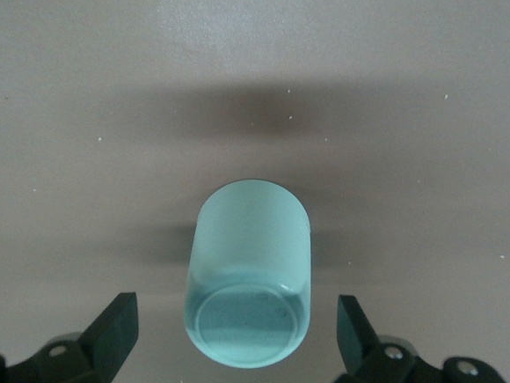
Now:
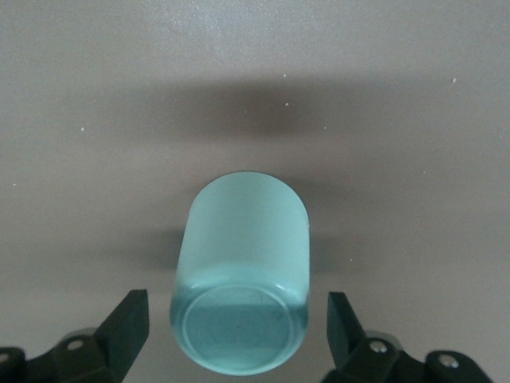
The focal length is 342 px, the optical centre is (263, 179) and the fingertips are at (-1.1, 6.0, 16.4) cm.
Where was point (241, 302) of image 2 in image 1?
[248, 301]
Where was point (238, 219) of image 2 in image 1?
[245, 225]
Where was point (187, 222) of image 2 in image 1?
[197, 226]
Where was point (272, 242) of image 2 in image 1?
[276, 246]
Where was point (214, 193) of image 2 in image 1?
[222, 200]
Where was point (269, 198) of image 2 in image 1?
[273, 205]
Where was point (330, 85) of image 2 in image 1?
[332, 90]
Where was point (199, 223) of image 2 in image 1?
[208, 227]
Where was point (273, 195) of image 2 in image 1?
[276, 202]
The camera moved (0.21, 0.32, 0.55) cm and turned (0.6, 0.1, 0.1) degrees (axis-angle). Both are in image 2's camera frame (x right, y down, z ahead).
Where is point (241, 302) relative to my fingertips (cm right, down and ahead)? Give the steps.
Match in image 1: (248, 301)
Lens distortion: small
With the camera's turn undone = (248, 301) rotated by (-0.6, -0.1, -0.1) degrees = (248, 305)
Shift in x = 248 − 241 = 7 px, too small to triangulate
Depth ≈ 12.6 cm
Right of the camera = (x − centre x) × depth / focal length = (241 − 263) × 12.6 / 342 = -0.8 cm
Down from the camera = (y − centre y) × depth / focal length = (302 − 179) × 12.6 / 342 = 4.5 cm
Offset = (right, down, depth) − fingertips = (-0.8, 4.5, 12.6) − (-1.1, 6.0, 16.4) = (0.3, -1.5, -3.8) cm
Between the fingers? no
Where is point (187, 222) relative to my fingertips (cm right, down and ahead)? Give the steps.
Match in image 1: (197, 226)
Lens distortion: small
With the camera's turn undone = (197, 226) rotated by (-0.6, -0.1, -0.1) degrees = (196, 230)
Shift in x = 196 − 187 = 9 px, too small to triangulate
Depth ≈ 19.1 cm
Right of the camera = (x − centre x) × depth / focal length = (187 − 263) × 19.1 / 342 = -4.2 cm
Down from the camera = (y − centre y) × depth / focal length = (222 − 179) × 19.1 / 342 = 2.4 cm
Offset = (right, down, depth) − fingertips = (-4.2, 2.4, 19.1) − (-1.1, 6.0, 16.4) = (-3.1, -3.6, 2.7) cm
Between the fingers? no
